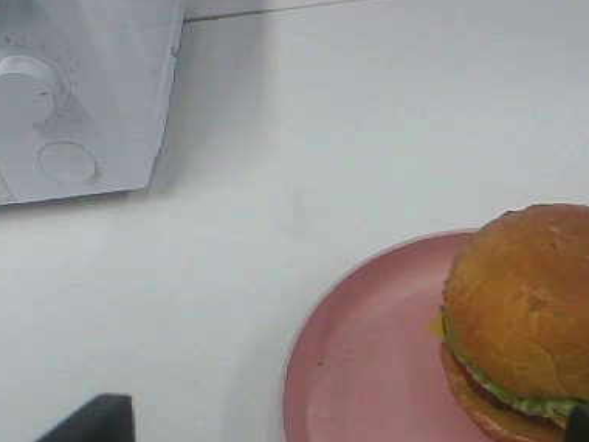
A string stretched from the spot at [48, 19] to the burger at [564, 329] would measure 12.9 inches.
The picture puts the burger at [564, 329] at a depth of 12.3 inches.
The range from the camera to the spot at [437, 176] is 21.0 inches.
